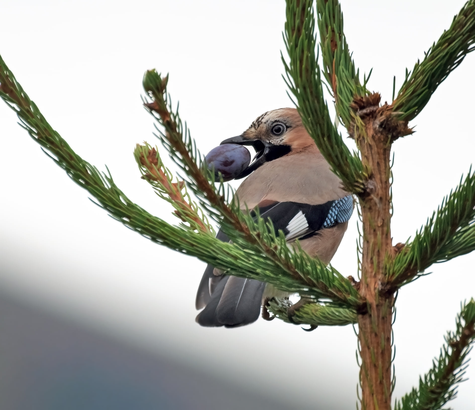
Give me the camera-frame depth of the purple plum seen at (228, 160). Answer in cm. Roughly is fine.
Approx. 73 centimeters
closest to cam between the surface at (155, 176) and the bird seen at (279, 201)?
The surface at (155, 176)
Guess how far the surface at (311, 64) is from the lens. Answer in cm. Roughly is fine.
Approx. 49 centimeters
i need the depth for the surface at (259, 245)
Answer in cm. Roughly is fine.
Approx. 50 centimeters
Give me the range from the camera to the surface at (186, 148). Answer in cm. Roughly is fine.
Approx. 47 centimeters
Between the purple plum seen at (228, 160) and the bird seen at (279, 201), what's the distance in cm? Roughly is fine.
Approx. 7 centimeters
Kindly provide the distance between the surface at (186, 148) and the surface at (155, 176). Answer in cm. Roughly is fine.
Approx. 15 centimeters
